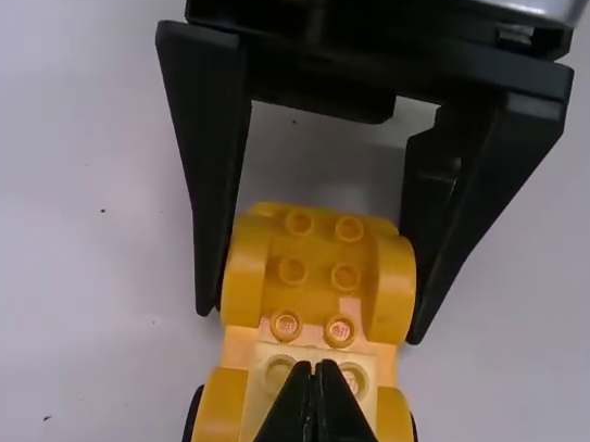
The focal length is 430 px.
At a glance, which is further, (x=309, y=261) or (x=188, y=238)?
(x=188, y=238)

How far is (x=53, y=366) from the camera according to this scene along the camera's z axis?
0.133 meters

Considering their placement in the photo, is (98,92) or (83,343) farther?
(98,92)

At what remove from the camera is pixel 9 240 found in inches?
5.89

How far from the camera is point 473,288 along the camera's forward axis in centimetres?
15.4

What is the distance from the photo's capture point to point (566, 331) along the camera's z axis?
0.490ft

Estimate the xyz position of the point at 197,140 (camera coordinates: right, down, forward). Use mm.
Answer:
(-24, -20, 107)

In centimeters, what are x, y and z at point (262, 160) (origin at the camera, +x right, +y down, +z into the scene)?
(-1.3, -2.4, 17.0)

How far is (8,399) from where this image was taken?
0.129 m

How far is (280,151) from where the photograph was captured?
0.566 feet

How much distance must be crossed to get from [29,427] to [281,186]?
0.112 meters

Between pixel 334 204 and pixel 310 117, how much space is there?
0.137 feet

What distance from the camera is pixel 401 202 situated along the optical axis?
0.167 m

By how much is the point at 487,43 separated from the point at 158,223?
119mm

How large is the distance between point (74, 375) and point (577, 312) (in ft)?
0.578

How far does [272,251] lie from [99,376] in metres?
0.067

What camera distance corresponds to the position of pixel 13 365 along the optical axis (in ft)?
0.436

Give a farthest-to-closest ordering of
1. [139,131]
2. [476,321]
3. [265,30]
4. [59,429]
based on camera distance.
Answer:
[139,131], [476,321], [59,429], [265,30]

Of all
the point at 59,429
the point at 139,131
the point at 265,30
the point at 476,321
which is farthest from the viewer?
the point at 139,131

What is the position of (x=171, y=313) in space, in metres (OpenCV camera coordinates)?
(-0.041, 0.031, 0.143)

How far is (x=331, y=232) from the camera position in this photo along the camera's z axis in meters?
0.131

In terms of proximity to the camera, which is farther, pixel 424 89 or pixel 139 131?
pixel 139 131

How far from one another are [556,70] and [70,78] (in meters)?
0.178
